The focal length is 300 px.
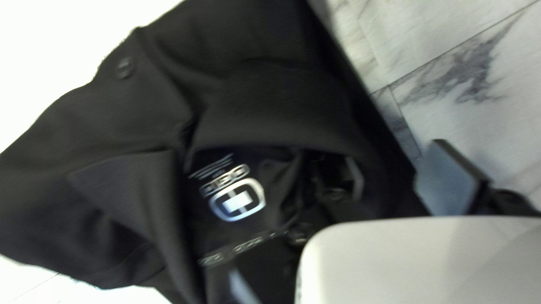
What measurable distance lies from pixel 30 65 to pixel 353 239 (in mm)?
245

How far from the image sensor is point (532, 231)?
3.02 inches

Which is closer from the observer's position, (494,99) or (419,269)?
(419,269)

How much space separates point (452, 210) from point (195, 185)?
0.127m

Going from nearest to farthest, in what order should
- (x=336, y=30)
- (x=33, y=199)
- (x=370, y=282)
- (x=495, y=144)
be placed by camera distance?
(x=370, y=282)
(x=33, y=199)
(x=336, y=30)
(x=495, y=144)

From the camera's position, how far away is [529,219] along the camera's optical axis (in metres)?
0.081

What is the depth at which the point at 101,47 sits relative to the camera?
0.670 ft

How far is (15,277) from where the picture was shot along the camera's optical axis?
274 mm

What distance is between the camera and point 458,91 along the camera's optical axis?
0.681 ft

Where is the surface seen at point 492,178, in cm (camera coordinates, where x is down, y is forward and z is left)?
(1.9, 22.9, -17.8)

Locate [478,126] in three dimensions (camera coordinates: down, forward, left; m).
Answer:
(-0.020, 0.216, -0.157)

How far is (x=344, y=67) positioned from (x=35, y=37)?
0.212m

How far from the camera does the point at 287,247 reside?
100 millimetres

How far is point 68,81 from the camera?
0.213m

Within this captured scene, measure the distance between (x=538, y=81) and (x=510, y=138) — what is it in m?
0.042

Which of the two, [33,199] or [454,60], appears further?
[454,60]

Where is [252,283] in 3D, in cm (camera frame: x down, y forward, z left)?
(3.9, 8.9, 0.3)

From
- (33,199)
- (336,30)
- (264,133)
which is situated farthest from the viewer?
(336,30)

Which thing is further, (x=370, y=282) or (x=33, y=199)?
(x=33, y=199)

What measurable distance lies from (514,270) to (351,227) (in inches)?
1.39

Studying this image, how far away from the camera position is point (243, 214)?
0.559 ft

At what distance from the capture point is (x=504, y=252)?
70mm
